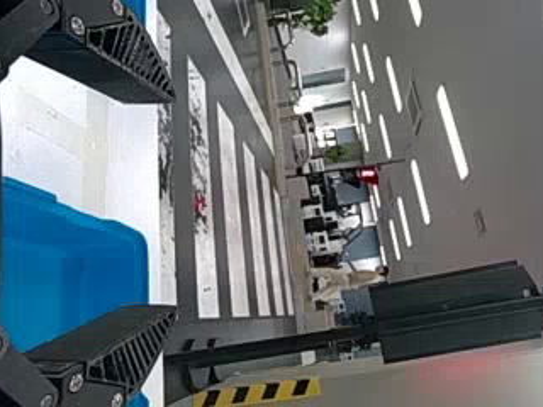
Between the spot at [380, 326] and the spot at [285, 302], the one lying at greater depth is the spot at [285, 302].
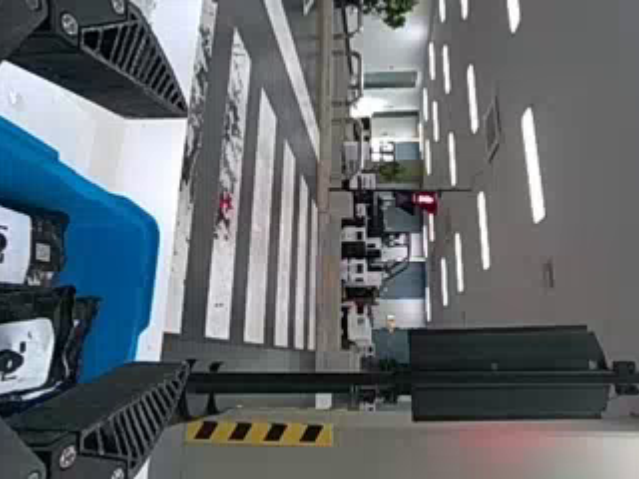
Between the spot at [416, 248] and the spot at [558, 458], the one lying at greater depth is the spot at [416, 248].
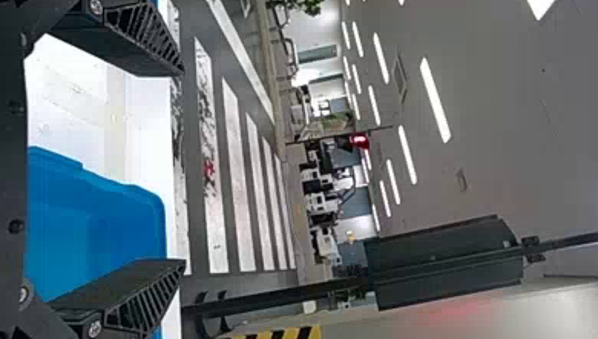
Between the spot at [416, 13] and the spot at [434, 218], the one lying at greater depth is the spot at [434, 218].
